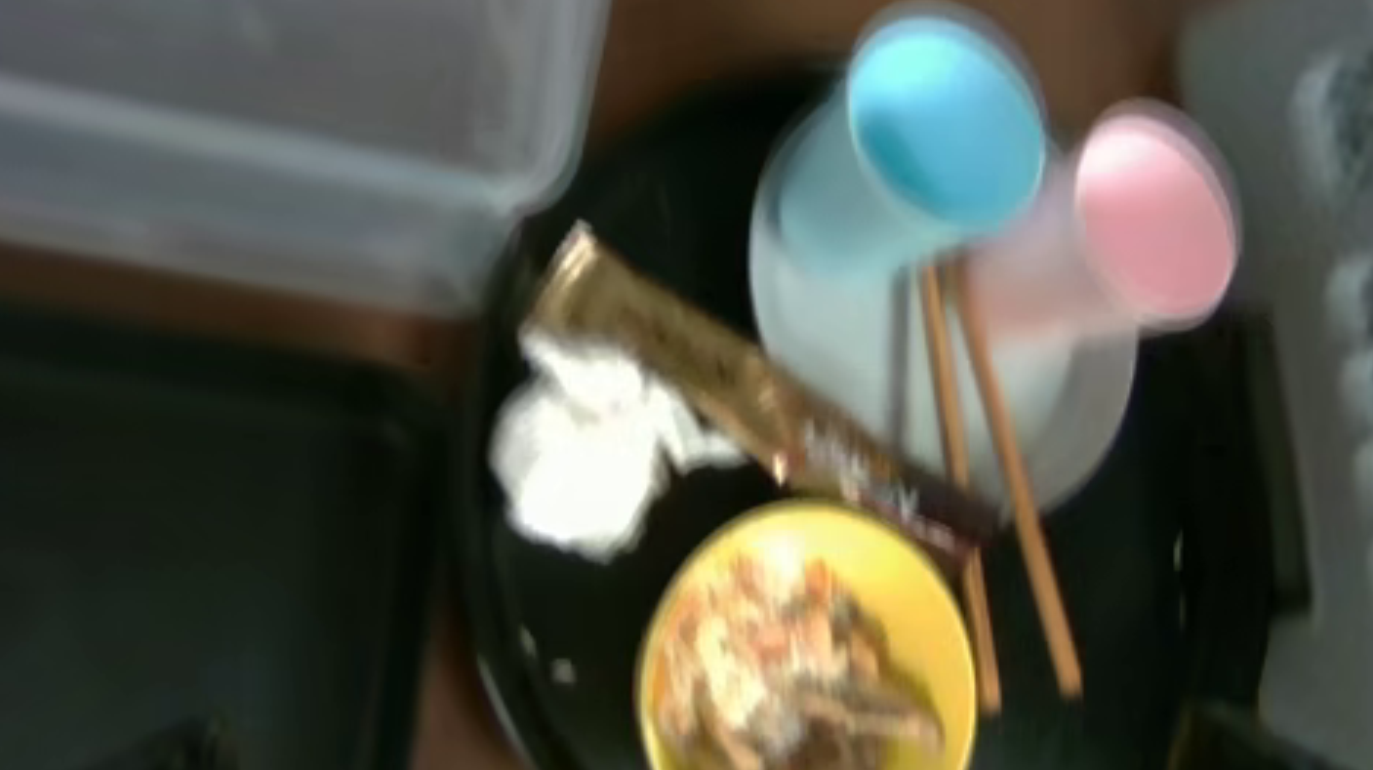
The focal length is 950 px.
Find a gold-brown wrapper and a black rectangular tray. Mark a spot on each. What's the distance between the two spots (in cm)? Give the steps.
Gold-brown wrapper: at (604, 303), depth: about 34.6 cm
Black rectangular tray: at (103, 537), depth: about 29.0 cm
Difference across the image: about 16.7 cm
Depth difference = 34.6 - 29.0 = 5.6 cm
Straight-line distance = sqrt(difference across the image^2 + depth difference^2) = sqrt(16.7^2 + 5.6^2) = 17.6 cm
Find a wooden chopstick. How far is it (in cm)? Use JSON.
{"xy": [949, 405], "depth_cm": 40.1}
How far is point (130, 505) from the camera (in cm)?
29.5
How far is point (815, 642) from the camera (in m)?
0.35
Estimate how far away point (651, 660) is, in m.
0.32
